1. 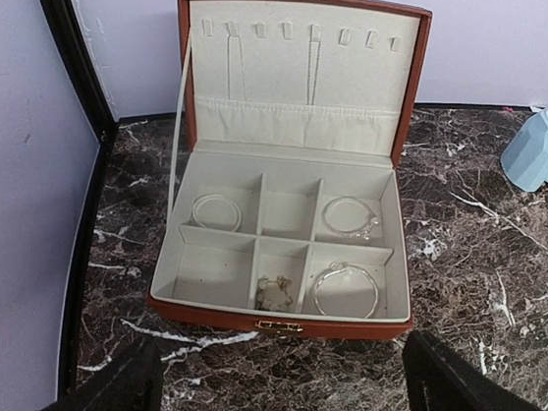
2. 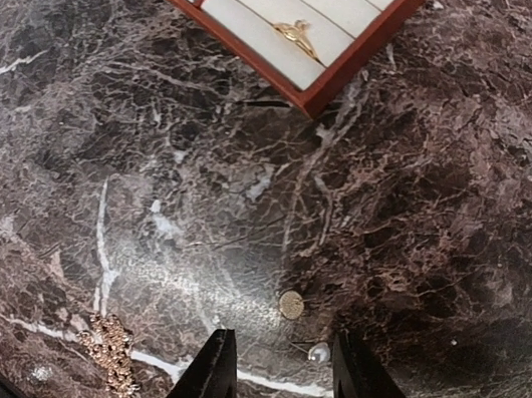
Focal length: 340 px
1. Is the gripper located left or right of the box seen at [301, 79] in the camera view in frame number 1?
Left
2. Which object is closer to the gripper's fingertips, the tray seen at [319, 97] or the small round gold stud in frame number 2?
The small round gold stud
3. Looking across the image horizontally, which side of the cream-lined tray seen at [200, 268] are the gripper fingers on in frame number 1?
Right
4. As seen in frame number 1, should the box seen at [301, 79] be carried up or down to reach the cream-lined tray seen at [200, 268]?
Down
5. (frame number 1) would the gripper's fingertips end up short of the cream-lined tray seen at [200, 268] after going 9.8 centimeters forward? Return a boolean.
True
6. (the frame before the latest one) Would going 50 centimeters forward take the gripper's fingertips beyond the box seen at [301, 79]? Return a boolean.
True
